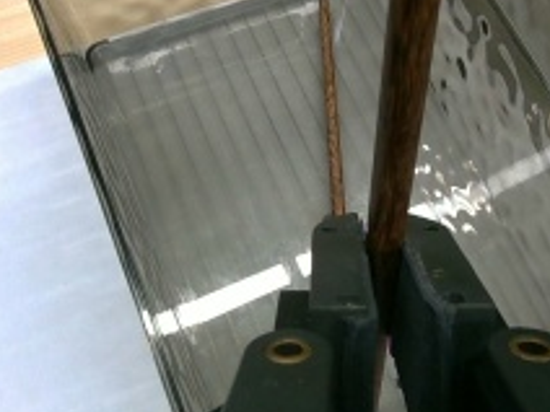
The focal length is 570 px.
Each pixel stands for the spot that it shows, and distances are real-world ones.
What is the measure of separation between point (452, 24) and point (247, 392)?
209mm

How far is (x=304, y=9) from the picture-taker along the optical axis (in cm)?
28.9

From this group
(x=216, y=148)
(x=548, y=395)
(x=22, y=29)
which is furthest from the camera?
(x=22, y=29)

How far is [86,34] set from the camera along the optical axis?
0.278m

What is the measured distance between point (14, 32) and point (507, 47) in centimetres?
24.3

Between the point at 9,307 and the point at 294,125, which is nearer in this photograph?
the point at 9,307

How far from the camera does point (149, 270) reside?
0.240 m

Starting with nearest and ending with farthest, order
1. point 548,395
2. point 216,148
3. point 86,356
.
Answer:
point 548,395
point 86,356
point 216,148

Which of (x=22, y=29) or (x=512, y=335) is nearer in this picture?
(x=512, y=335)

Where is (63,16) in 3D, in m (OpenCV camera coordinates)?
(-0.090, -0.081, 0.254)

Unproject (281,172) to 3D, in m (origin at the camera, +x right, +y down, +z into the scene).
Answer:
(0.004, -0.015, 0.259)

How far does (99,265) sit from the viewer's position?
0.809ft

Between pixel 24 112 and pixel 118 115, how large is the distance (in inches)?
1.68

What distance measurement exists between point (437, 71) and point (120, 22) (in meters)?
0.152

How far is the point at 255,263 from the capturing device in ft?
0.802

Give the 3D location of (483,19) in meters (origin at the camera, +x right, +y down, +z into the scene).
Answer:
(0.079, -0.071, 0.208)

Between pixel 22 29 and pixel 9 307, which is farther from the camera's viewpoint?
pixel 22 29

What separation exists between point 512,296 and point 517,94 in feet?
0.288

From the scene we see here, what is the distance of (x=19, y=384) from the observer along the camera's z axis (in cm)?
23.0

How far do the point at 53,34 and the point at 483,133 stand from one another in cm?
17.2

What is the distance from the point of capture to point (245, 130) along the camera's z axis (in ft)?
0.874

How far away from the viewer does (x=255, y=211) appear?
0.253 meters

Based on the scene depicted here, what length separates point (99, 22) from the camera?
274 millimetres
